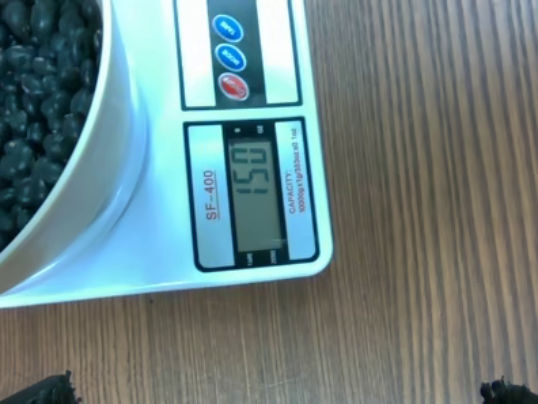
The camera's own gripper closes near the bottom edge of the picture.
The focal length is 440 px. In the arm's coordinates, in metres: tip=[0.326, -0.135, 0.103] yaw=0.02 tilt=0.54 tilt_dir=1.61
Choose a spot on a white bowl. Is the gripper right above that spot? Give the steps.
White bowl: pixel (50, 223)
Spot straight below the gripper: (293, 335)
Offset right in the image ≈ -0.067 m
Offset up in the image ≈ 0.041 m
Image right, in the arm's axes = (cos(yaw), sin(yaw)) = (cos(0.02), sin(0.02)) = (1.000, 0.020)
Image up, in the arm's axes = (-sin(yaw), cos(yaw)) = (-0.020, 1.000)
Move = offset right × image right + offset up × image up = -0.067 × (1.000, 0.020) + 0.041 × (-0.020, 1.000) = (-0.068, 0.040) m
Goal = tip + move = (0.326, -0.135) + (-0.068, 0.040) = (0.258, -0.095) m
Distance to move = √((-0.068)² + 0.040²) = 0.079 m
Lined up (within 0.02 m)? 0.079 ≥ 0.02, so no
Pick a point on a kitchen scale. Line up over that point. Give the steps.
Kitchen scale: pixel (213, 219)
Spot straight below the gripper: (293, 335)
Offset right in the image ≈ -0.036 m
Offset up in the image ≈ 0.054 m
Image right, in the arm's axes = (cos(yaw), sin(yaw)) = (cos(0.02), sin(0.02)) = (1.000, 0.020)
Image up, in the arm's axes = (-sin(yaw), cos(yaw)) = (-0.020, 1.000)
Move = offset right × image right + offset up × image up = -0.036 × (1.000, 0.020) + 0.054 × (-0.020, 1.000) = (-0.037, 0.053) m
Goal = tip + move = (0.326, -0.135) + (-0.037, 0.053) = (0.289, -0.082) m
Distance to move = √((-0.037)² + 0.053²) = 0.065 m
Lined up before the move (within 0.02 m)? 0.065 ≥ 0.02, so no
